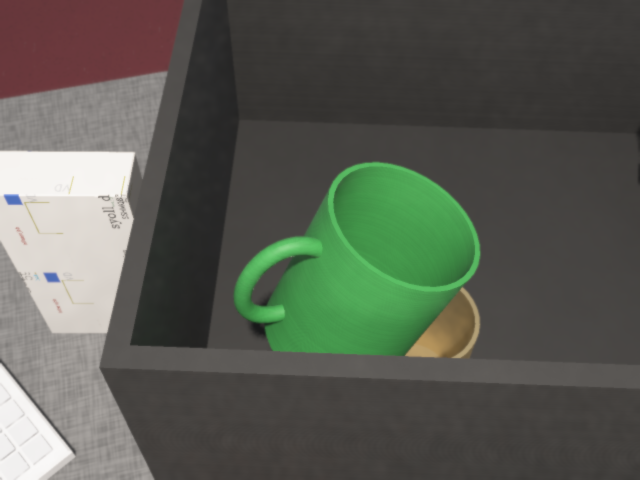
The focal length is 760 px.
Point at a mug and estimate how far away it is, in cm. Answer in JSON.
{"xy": [350, 289], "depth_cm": 39.3}
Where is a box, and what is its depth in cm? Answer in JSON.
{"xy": [69, 230], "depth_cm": 51.2}
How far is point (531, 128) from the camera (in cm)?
76.4
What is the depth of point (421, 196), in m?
0.449
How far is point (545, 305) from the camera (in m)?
0.643
